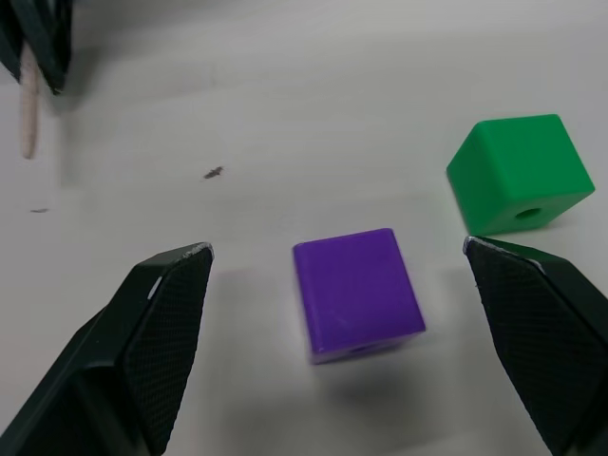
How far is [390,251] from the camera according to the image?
4.09 inches

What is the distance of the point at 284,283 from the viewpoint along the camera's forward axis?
0.405 feet

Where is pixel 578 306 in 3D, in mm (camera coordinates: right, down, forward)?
(47, 14, 63)

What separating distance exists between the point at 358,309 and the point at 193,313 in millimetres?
41

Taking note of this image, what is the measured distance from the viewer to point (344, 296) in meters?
0.098

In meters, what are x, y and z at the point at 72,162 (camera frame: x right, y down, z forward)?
(-0.093, -0.025, 0.148)

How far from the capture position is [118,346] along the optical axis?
0.057 metres

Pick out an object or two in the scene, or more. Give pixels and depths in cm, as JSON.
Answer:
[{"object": "purple block", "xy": [358, 294], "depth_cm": 9.9}, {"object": "green block", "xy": [518, 185], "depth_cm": 11.5}]

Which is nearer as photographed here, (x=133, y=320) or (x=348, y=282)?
(x=133, y=320)

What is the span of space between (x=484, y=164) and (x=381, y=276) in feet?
0.188

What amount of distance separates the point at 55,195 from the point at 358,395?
0.434 feet

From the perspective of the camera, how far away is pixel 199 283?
9.1 centimetres

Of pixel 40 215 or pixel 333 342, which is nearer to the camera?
pixel 333 342

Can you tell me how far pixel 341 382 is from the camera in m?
0.113

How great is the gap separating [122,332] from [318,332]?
0.161 ft

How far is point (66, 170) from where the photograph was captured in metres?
0.146

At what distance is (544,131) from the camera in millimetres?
124

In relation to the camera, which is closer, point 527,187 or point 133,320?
point 133,320
